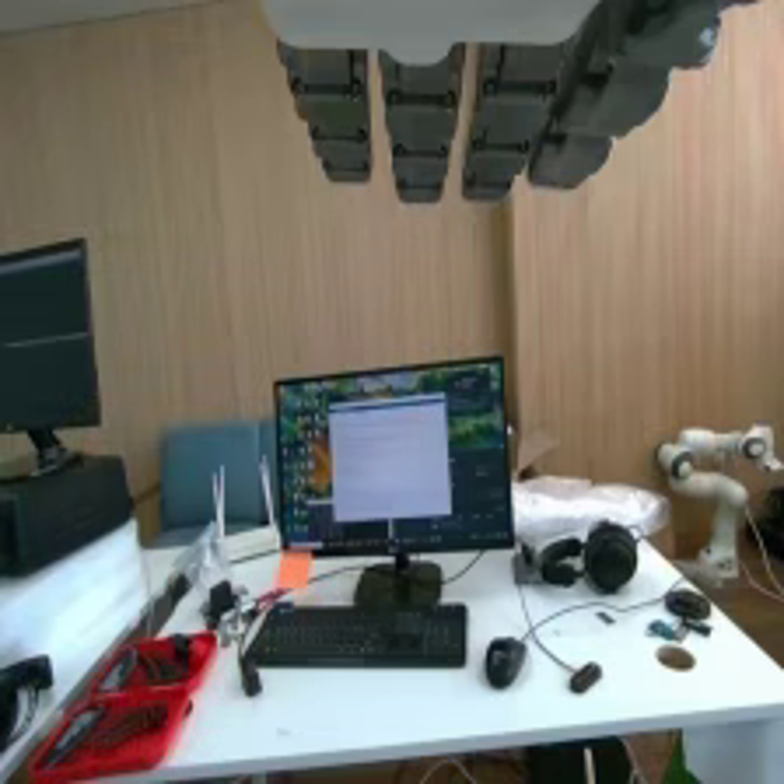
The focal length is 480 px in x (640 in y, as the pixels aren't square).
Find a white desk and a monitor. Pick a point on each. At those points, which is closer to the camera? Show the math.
White desk: pixel (376, 726), depth: about 77.6 cm
Monitor: pixel (393, 460), depth: about 108.6 cm
Comparison: 77.6 < 108.6
Closer: white desk
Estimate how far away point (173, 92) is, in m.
2.515
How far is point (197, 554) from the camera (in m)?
1.222
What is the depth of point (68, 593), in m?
1.070
